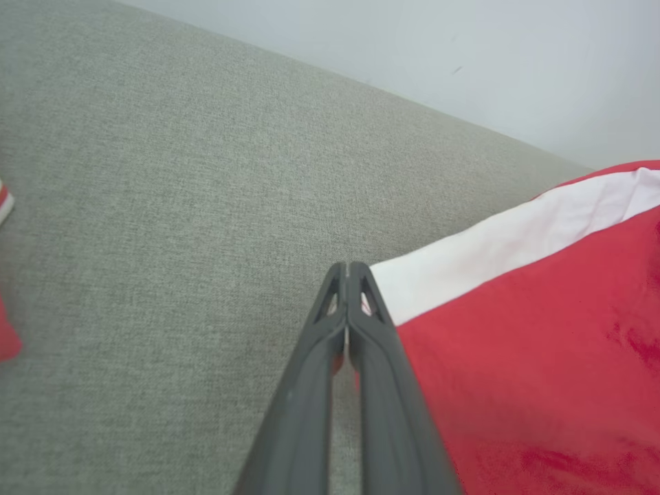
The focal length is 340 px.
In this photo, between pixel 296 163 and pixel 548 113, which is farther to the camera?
pixel 548 113

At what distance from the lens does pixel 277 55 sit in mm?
293

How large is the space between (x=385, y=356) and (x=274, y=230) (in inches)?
4.37

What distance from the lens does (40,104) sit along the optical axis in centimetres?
16.3

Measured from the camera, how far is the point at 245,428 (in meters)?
0.123

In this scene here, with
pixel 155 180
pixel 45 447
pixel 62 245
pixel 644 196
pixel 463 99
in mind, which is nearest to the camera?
pixel 45 447

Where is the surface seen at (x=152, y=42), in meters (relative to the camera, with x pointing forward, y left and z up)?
(0.228, 0.124, 0.143)

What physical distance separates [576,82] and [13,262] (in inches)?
26.79

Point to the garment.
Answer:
(591,330)

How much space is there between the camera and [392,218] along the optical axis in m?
0.204

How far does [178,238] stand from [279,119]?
0.113 meters

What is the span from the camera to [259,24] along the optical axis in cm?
40.5

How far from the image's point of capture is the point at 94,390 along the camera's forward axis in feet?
0.370

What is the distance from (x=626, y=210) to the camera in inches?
7.84

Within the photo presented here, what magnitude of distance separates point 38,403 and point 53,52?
195mm

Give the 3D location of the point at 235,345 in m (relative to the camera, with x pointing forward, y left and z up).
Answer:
(0.134, 0.037, -0.039)

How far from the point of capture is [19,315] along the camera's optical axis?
115mm

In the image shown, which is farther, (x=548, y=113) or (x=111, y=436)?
(x=548, y=113)
